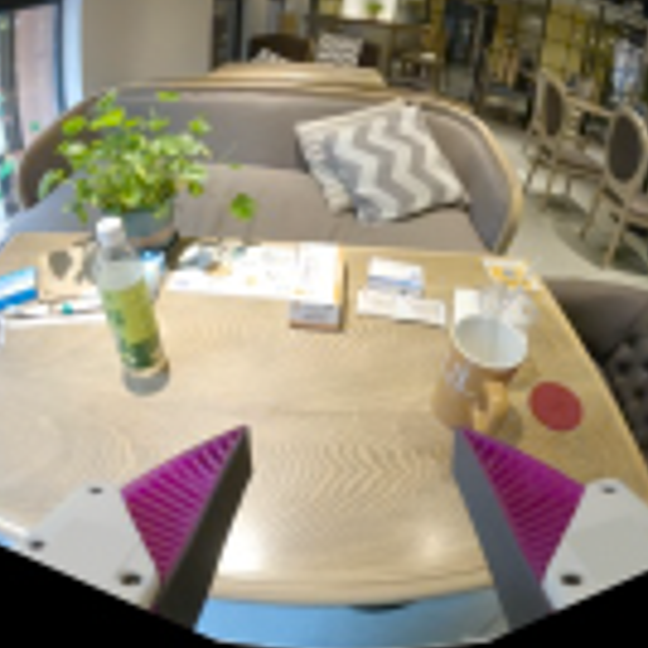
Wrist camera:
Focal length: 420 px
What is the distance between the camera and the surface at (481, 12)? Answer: 4513 millimeters
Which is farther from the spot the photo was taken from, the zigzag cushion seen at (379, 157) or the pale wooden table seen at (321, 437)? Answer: the zigzag cushion
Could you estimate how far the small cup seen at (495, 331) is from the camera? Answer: 478 millimeters
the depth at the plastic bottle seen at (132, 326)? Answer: 472 millimeters
